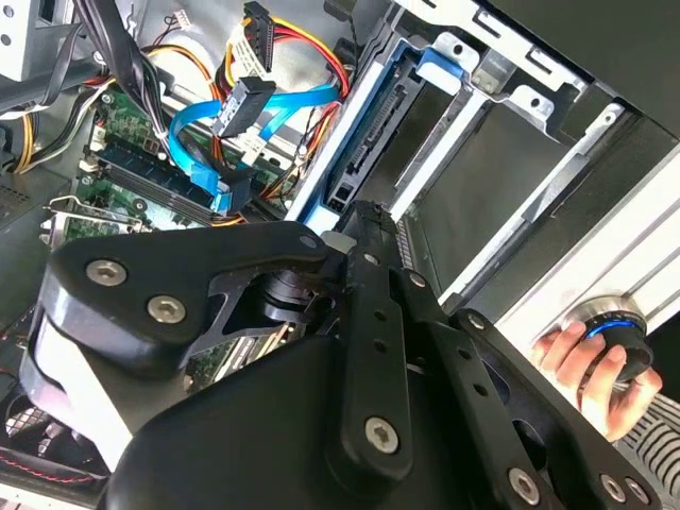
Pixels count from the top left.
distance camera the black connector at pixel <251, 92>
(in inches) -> Around 5.3 inches
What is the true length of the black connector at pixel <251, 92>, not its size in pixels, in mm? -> Around 24 millimetres
